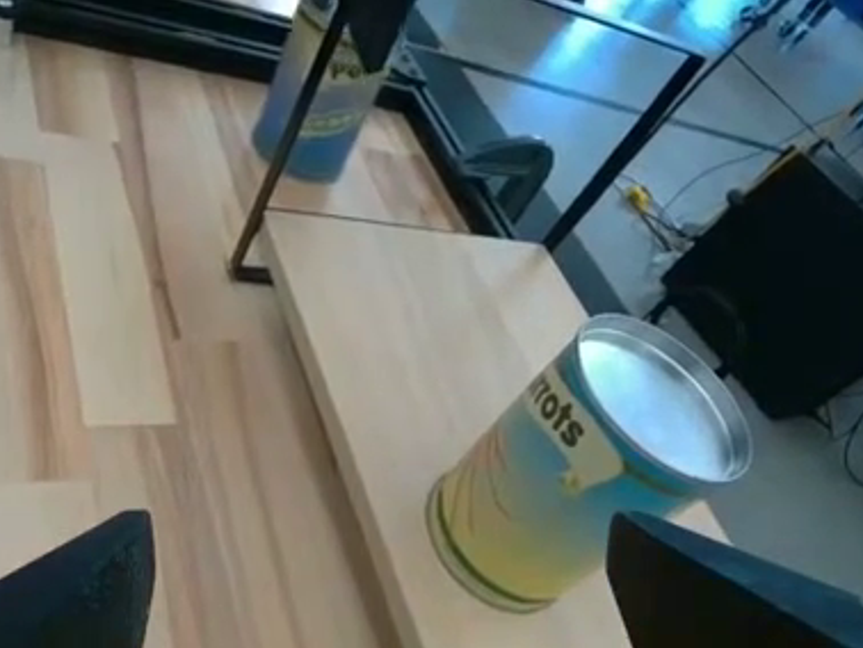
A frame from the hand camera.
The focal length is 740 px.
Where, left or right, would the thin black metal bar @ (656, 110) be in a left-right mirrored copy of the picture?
left
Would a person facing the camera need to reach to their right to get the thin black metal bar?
no
